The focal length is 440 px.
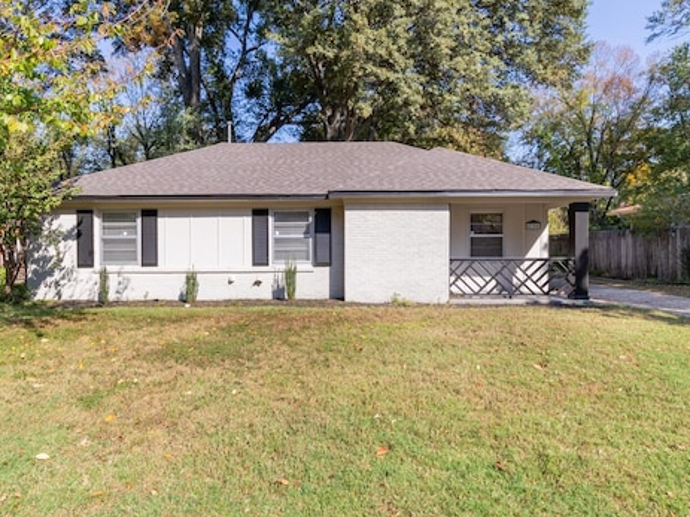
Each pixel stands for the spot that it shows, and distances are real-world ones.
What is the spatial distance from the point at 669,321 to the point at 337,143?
33.0 ft

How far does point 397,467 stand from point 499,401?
171 centimetres

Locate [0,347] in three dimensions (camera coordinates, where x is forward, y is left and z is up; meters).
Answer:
(6.32, 5.10, -1.32)

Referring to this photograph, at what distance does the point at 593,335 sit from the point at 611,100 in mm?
22861

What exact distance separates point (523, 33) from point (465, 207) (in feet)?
30.1

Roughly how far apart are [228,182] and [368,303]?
4.66 m

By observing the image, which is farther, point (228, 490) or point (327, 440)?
point (327, 440)

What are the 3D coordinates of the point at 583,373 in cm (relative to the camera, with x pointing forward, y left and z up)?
(545, -285, -137)

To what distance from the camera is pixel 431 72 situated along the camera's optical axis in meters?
15.4

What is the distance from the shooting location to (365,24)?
14316 millimetres

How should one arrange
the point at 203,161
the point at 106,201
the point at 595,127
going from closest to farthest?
the point at 106,201, the point at 203,161, the point at 595,127

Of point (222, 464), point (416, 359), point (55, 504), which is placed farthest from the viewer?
point (416, 359)

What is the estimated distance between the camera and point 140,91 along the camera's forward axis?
1994cm

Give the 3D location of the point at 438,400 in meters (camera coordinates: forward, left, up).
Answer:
(4.69, -0.97, -1.47)

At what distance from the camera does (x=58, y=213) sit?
34.6 feet

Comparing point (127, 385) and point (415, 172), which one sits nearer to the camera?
point (127, 385)

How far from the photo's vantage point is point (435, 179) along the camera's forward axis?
1070cm

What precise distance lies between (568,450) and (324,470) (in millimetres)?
2017

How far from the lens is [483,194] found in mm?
10000

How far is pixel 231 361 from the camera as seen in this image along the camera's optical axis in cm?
585

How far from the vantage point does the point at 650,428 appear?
4.12 m

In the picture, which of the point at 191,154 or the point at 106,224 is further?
the point at 191,154

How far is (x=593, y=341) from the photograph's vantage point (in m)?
6.70
